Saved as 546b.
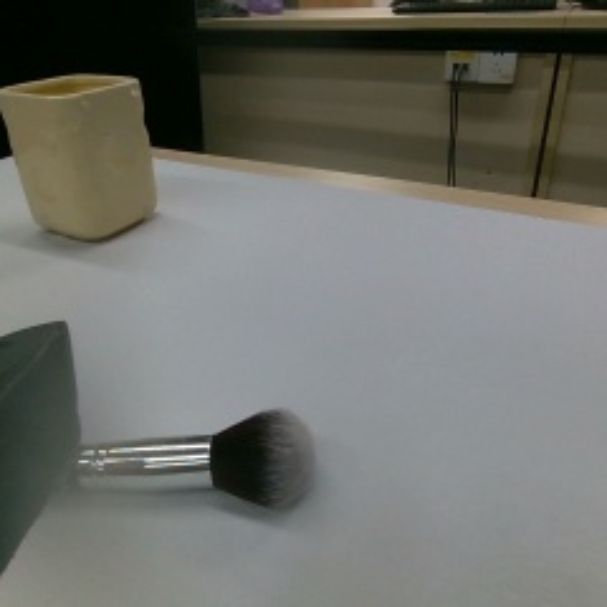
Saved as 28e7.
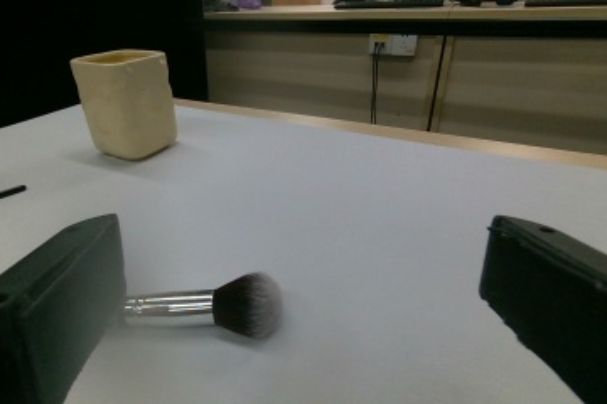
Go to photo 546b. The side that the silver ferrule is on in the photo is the left.
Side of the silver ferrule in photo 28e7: left.
